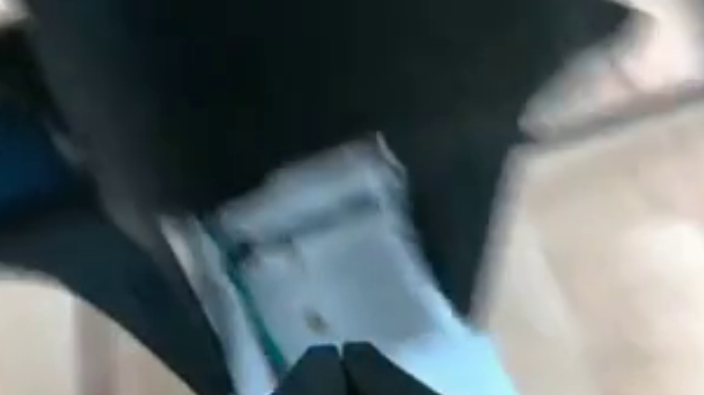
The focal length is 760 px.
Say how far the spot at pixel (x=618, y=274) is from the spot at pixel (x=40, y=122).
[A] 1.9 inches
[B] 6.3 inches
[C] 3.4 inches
B
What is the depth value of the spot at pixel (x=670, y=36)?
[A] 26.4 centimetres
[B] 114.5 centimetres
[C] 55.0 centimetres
A
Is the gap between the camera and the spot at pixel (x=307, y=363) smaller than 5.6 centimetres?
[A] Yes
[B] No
B
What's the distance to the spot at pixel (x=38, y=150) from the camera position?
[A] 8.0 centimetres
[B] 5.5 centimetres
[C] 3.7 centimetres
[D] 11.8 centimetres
D
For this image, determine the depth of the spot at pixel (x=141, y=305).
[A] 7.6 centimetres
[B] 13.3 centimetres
B
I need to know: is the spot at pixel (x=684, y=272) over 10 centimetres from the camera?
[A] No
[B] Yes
B
